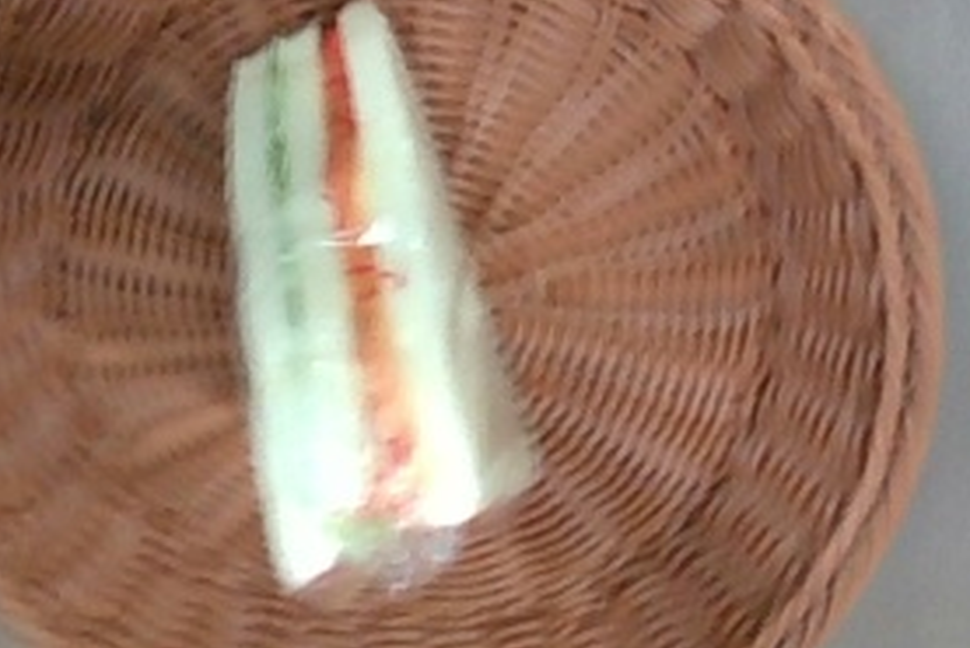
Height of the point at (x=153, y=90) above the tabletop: 15 millimeters
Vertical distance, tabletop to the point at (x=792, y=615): 57 millimeters
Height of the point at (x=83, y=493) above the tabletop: 24 millimeters
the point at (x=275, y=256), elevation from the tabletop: 87 millimeters
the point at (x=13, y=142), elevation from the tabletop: 31 millimeters
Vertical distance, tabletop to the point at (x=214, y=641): 31 millimeters
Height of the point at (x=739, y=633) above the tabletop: 47 millimeters
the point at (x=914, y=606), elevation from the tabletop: 0 millimeters
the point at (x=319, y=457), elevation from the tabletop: 125 millimeters
